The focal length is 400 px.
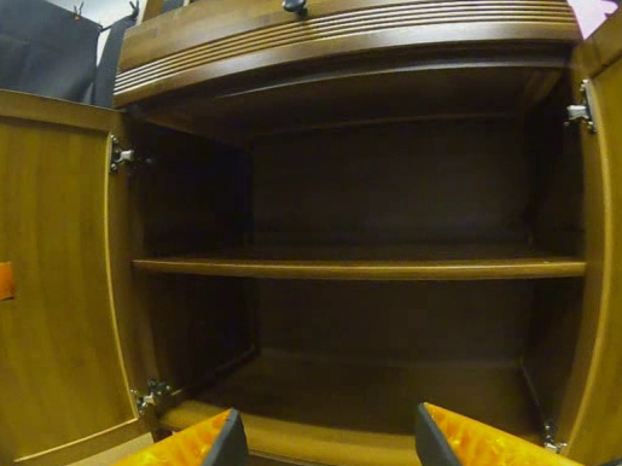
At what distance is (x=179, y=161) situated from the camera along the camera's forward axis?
595mm

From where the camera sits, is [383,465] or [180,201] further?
[180,201]

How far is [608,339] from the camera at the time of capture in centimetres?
24.9

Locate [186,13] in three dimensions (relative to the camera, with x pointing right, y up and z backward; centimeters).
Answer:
(-17.6, 34.9, -44.3)

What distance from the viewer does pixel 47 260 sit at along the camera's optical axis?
38.8 cm

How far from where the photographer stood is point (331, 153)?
73.7cm

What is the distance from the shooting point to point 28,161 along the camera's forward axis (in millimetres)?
360

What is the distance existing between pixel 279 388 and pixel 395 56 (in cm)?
64.2

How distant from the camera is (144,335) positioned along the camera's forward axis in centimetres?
51.9

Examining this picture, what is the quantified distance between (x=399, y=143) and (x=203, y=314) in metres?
0.505

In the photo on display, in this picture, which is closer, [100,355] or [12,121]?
[12,121]

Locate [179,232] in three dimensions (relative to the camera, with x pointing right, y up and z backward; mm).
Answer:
(-212, 1, -600)

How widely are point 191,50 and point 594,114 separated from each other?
1.522 feet

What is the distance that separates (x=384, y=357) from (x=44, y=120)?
0.768m

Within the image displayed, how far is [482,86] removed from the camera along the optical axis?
15.63 inches

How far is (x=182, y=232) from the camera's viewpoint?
606 millimetres

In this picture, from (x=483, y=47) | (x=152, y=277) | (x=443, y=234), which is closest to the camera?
(x=483, y=47)
